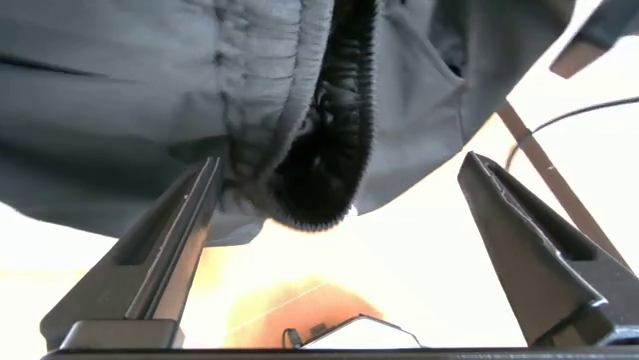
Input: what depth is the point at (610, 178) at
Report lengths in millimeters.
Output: 1084
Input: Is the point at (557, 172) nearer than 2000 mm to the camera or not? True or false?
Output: true
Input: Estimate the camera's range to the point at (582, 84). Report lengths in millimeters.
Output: 1004
